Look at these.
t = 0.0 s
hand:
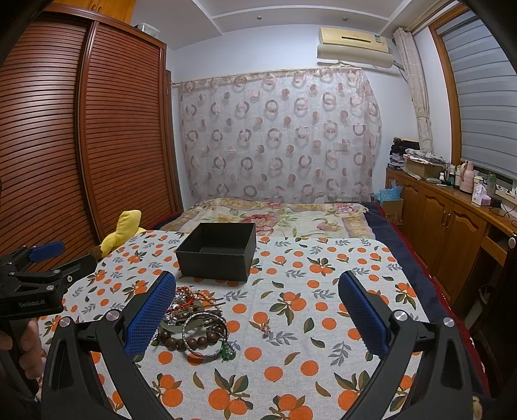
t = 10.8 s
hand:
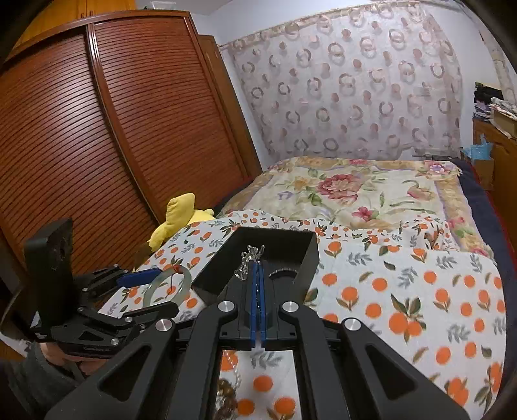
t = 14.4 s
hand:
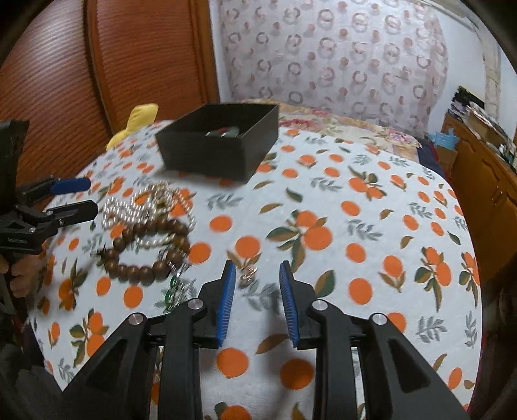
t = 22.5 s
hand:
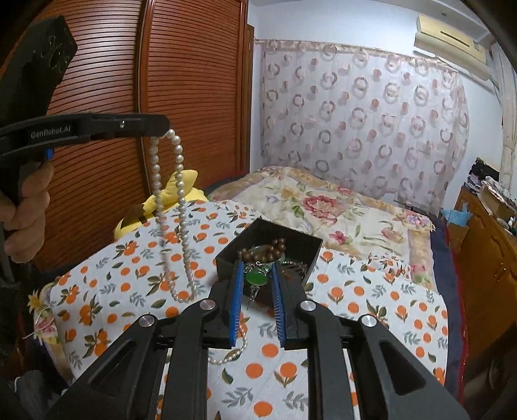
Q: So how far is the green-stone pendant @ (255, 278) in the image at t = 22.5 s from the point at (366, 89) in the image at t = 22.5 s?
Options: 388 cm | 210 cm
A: 210 cm
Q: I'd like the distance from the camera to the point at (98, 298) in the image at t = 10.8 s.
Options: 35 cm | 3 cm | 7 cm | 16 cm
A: 16 cm
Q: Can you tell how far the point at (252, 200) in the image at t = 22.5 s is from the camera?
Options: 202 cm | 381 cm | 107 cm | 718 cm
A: 107 cm
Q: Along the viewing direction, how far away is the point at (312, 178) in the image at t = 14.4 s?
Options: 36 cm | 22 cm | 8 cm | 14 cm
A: 22 cm
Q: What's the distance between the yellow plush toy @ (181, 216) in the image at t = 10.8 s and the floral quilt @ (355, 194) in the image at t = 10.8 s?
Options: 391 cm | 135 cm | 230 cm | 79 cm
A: 79 cm
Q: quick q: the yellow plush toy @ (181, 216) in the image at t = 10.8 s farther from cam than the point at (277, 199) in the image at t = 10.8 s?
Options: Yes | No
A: No
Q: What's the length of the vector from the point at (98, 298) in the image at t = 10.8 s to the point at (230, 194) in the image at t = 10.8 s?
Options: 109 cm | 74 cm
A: 109 cm
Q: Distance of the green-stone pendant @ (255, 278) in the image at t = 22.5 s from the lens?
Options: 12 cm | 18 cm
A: 12 cm
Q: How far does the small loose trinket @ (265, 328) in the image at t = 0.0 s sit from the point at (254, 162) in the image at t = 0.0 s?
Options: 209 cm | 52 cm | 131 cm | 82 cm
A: 209 cm
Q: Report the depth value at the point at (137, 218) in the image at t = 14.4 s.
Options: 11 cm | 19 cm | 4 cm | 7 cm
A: 19 cm
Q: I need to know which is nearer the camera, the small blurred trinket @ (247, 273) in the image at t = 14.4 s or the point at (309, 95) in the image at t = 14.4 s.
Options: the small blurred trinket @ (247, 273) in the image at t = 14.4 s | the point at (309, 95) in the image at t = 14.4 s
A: the small blurred trinket @ (247, 273) in the image at t = 14.4 s
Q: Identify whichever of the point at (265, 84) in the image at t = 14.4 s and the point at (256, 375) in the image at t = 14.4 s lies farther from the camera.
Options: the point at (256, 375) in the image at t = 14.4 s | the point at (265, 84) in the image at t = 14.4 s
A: the point at (265, 84) in the image at t = 14.4 s
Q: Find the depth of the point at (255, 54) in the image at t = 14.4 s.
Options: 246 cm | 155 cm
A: 155 cm
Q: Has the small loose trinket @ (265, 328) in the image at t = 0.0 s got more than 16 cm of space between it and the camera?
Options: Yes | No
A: Yes
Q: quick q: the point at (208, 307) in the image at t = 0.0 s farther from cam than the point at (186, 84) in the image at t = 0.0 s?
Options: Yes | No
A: No
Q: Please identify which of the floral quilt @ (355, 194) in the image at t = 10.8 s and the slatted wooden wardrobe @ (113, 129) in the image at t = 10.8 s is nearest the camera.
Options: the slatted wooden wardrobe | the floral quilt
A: the slatted wooden wardrobe
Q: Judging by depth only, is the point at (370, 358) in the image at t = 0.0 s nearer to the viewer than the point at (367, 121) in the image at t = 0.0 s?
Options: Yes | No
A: Yes
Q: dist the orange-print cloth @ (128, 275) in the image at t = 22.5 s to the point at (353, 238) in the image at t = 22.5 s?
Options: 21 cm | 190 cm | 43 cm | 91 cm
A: 91 cm
